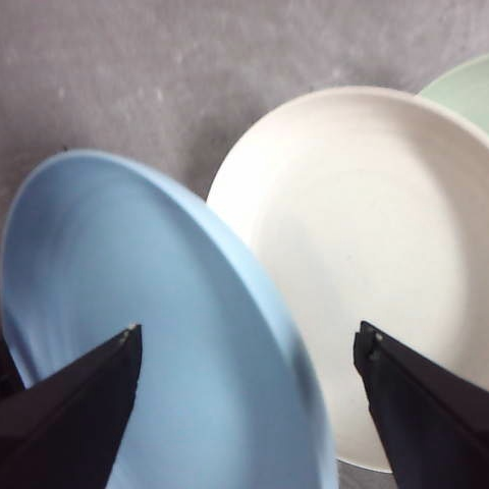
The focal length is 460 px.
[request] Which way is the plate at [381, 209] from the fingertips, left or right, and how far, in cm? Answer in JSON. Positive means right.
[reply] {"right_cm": 6.9}
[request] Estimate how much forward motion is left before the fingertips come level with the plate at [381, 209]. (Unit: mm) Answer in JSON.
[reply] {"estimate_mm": 119}
